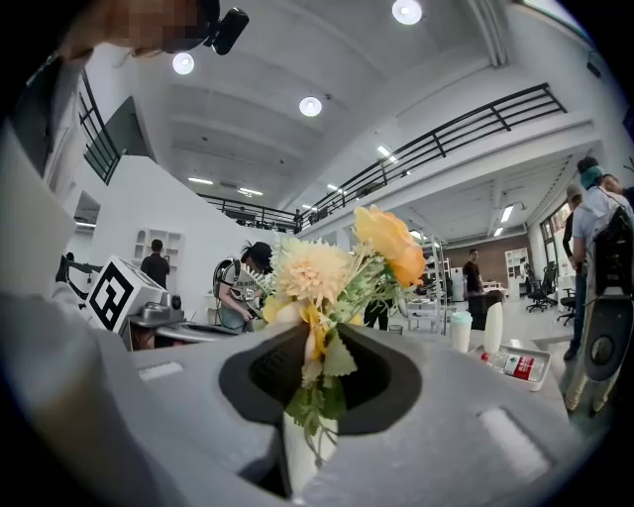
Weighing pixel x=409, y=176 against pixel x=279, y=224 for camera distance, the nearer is pixel x=409, y=176.
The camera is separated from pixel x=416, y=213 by three hundred twenty-four centimetres.
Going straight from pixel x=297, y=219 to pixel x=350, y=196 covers two hundred seventy centimetres.
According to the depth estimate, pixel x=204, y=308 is two hundred forty-two centimetres from the camera.
